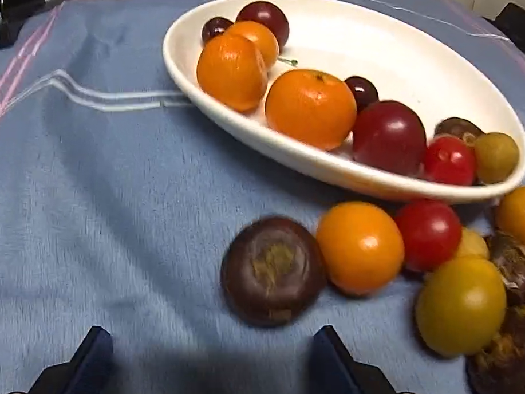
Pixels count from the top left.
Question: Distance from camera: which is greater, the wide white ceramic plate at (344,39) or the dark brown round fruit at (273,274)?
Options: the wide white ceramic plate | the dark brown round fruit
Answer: the wide white ceramic plate

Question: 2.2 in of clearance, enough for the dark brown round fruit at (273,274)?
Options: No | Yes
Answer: Yes

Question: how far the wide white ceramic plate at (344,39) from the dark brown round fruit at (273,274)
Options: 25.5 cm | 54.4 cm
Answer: 25.5 cm

